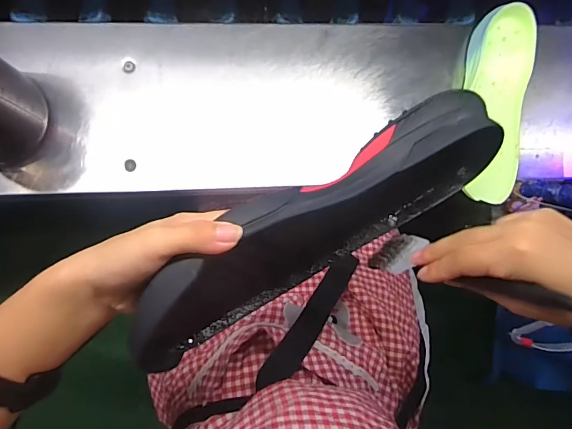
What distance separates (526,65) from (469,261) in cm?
46.2

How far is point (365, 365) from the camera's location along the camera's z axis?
1.539 ft

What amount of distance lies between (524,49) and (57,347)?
0.665 m

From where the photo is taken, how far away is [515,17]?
584mm

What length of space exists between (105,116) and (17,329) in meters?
0.393

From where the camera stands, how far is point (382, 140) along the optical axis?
0.308m

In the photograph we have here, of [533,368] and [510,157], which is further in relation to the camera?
[533,368]

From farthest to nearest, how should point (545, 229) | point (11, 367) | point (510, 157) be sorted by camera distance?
point (510, 157) > point (11, 367) > point (545, 229)

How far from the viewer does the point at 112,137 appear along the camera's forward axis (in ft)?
1.949

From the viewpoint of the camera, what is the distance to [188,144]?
59.7cm

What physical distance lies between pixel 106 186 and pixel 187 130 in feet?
0.446

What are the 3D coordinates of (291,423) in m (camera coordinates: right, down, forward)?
(0.005, 0.159, 0.306)

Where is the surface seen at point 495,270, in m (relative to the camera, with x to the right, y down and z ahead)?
(0.131, 0.035, 0.247)

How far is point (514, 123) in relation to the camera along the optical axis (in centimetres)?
58.0

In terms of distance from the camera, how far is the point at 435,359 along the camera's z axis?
140.7cm

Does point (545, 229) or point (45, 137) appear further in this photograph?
point (45, 137)

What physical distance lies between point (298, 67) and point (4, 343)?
487mm

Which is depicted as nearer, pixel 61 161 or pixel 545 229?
pixel 545 229

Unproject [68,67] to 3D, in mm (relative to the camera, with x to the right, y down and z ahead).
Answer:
(-301, -203, 595)

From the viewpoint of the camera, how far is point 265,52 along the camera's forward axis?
1.969ft

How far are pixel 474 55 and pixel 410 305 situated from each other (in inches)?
14.81

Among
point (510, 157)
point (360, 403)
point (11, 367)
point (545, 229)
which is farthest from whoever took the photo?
point (510, 157)

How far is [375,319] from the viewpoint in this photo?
522mm
